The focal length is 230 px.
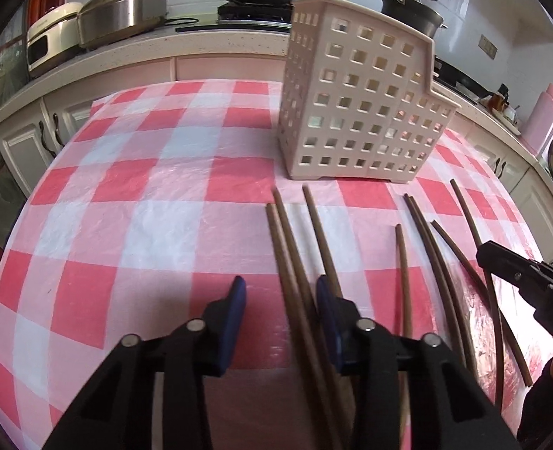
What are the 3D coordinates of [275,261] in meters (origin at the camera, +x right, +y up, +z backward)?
(-0.001, -0.024, -0.146)

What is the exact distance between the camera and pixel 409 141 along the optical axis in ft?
0.553

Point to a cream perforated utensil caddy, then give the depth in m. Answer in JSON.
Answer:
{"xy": [356, 105], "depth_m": 0.139}

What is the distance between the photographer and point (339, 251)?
0.156m

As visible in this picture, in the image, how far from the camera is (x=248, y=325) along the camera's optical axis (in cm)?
11.9

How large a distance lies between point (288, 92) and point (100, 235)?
0.194 metres

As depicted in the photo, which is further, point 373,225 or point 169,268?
point 373,225

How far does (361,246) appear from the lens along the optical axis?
161mm

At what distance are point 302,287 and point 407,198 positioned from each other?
0.145 metres

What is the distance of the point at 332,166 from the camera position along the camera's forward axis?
186 mm

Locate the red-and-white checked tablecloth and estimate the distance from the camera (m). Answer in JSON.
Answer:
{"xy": [134, 190], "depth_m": 0.168}

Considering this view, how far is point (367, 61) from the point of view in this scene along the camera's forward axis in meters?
0.110

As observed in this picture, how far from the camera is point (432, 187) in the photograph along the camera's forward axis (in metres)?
0.228

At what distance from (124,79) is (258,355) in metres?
0.490

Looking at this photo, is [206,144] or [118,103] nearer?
[206,144]

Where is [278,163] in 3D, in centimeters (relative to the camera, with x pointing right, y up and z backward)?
(0.2, 5.7, -20.7)

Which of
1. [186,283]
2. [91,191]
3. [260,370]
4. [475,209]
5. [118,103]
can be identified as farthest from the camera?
[118,103]

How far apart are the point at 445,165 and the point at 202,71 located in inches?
17.27

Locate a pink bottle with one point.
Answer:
(542, 116)

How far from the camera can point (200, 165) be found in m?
0.193
